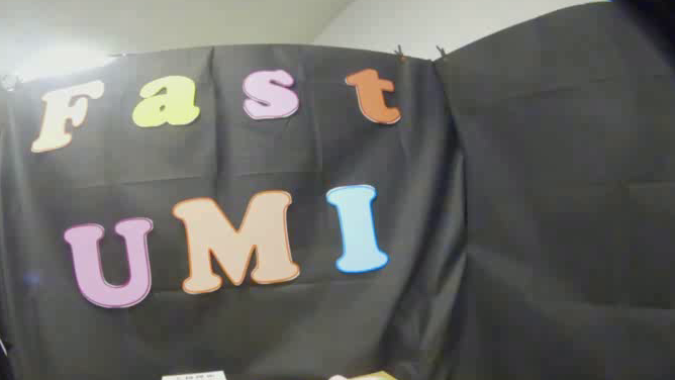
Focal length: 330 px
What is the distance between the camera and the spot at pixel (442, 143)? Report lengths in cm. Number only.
130.6

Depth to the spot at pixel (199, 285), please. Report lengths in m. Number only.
0.940

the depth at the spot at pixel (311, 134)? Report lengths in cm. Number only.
121.5

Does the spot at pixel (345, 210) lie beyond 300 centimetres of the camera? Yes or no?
no

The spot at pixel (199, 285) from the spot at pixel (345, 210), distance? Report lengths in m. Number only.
0.568

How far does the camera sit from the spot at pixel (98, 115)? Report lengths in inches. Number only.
39.1

